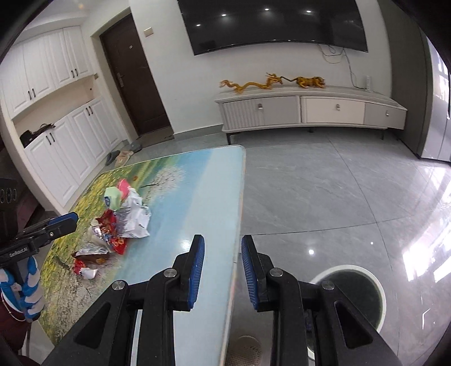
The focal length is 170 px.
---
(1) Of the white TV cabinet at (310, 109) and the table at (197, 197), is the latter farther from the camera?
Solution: No.
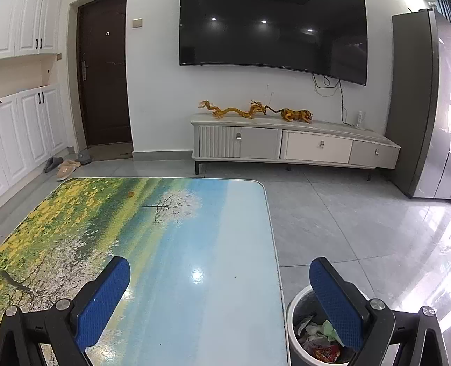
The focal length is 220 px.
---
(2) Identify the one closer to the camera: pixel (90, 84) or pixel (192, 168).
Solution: pixel (192, 168)
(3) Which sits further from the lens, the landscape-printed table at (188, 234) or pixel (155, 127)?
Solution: pixel (155, 127)
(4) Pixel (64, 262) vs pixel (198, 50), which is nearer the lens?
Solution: pixel (64, 262)
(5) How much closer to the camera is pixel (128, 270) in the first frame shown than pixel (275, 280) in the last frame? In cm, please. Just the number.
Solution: 3.8
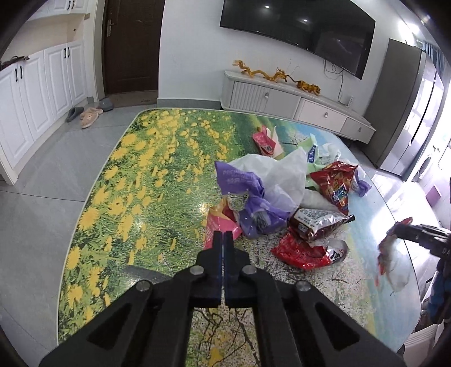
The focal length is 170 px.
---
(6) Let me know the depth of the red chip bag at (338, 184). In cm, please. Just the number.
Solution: 21.1
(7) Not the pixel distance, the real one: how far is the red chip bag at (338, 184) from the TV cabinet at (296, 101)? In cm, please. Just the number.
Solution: 135.1
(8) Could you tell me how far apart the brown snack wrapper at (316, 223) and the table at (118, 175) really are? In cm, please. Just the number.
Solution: 27.1
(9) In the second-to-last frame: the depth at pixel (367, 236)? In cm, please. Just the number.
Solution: 102.0
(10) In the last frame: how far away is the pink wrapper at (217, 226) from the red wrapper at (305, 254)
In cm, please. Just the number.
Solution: 10.2
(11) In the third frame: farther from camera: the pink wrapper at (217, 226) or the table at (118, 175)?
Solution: table
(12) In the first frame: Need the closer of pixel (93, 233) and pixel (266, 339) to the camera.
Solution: pixel (93, 233)
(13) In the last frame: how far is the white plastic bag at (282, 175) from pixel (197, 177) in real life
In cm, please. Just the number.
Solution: 11.6
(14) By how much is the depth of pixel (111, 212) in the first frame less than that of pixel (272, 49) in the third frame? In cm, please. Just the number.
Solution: 83.1
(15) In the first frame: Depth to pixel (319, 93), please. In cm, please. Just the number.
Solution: 97.3
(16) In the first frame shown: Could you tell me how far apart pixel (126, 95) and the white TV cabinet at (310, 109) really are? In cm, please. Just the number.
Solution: 247.2
